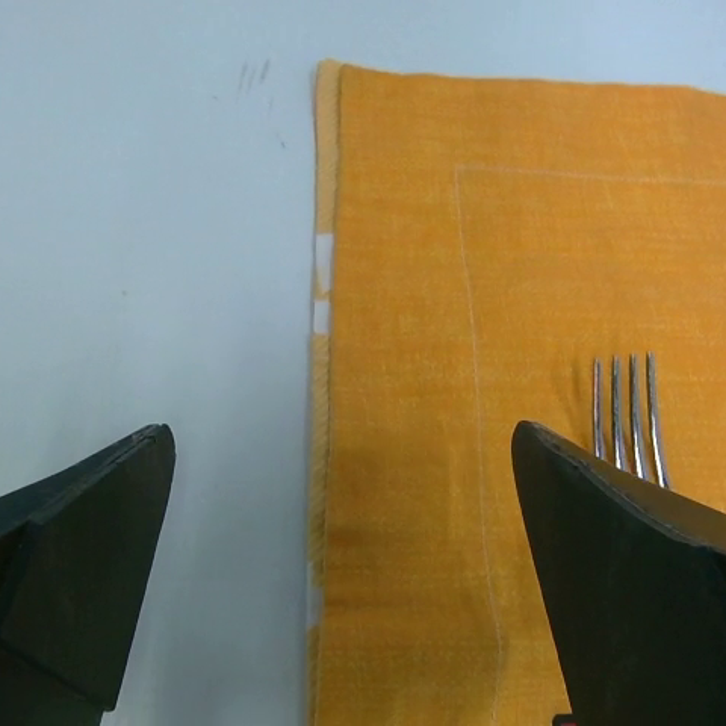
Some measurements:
What left-right shift would put the TCP in line with the fork tines located at (617, 409), in millimeters? A rough figure will do. Number only. Count left as positive.
-91
Would moving the gripper 20 mm in its pointing direction leave it still before the fork tines located at (617, 409)? Answer yes or no.
Yes
